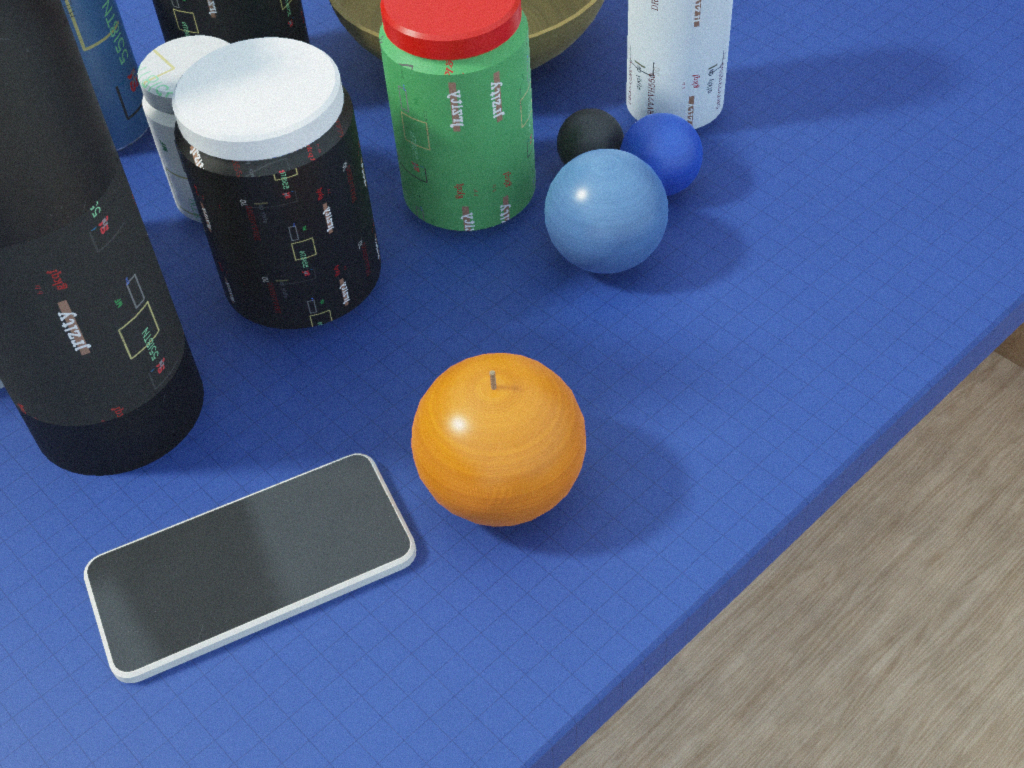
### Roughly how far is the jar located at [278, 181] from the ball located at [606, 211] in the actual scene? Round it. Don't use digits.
seventeen centimetres

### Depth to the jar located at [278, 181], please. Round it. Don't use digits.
sixty centimetres

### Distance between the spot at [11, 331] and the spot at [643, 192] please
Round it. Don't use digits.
thirty-one centimetres

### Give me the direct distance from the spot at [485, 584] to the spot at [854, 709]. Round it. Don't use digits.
one hundred three centimetres

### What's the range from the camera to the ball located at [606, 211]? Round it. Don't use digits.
sixty-five centimetres

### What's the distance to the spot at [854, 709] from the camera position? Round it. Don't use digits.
one hundred forty-seven centimetres

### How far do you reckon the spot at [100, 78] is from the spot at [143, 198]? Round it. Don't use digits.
seven centimetres

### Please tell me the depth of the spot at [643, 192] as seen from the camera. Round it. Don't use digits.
sixty-five centimetres

